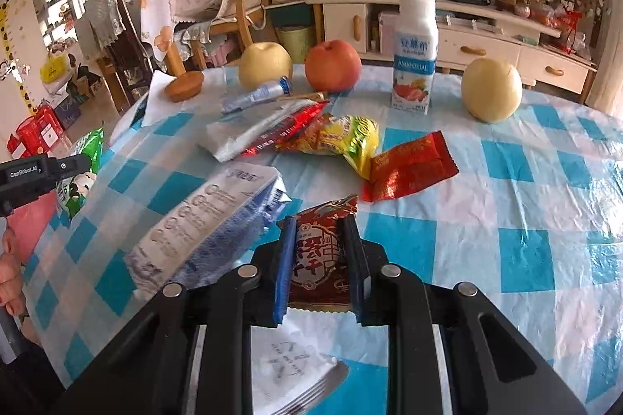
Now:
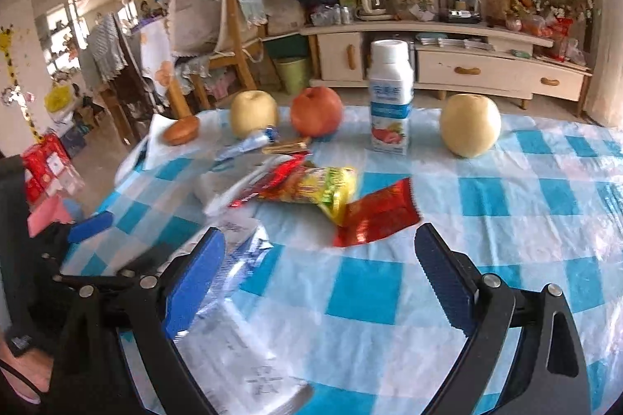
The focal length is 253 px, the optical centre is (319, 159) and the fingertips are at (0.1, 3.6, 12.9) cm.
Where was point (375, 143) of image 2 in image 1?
[396, 100]
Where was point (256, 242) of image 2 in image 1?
[274, 193]
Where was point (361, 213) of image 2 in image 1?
[390, 165]
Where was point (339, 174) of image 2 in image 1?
[365, 123]
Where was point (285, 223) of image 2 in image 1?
[304, 176]
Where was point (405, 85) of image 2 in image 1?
[433, 41]
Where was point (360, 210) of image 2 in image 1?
[388, 162]
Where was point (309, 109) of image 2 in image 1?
[327, 61]
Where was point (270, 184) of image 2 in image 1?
[288, 131]
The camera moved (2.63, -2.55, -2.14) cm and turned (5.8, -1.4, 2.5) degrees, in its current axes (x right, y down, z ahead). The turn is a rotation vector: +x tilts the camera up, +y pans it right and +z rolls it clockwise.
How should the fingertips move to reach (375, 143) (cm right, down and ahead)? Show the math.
Match in image 1: (396, 100)
Lens distortion: too large to triangulate
Depth ≈ 31.2 cm
Right of the camera ≈ 7.1 cm
Down from the camera ≈ -2.0 cm
From the fingertips = (right, down, depth) - fingertips = (7.1, -2.0, 31.2) - (0.1, 3.6, 12.9) = (7.0, -5.6, 18.3) cm
Between the fingers? no
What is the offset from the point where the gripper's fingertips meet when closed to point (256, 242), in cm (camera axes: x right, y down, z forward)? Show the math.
Match in image 1: (274, 193)
Lens distortion: too large to triangulate
Depth ≈ 20.0 cm
Right of the camera ≈ -5.3 cm
Down from the camera ≈ 7.0 cm
From the fingertips = (right, down, depth) - fingertips = (-5.3, 7.0, 20.0) - (0.1, 3.6, 12.9) = (-5.4, 3.4, 7.1) cm
Between the fingers? no
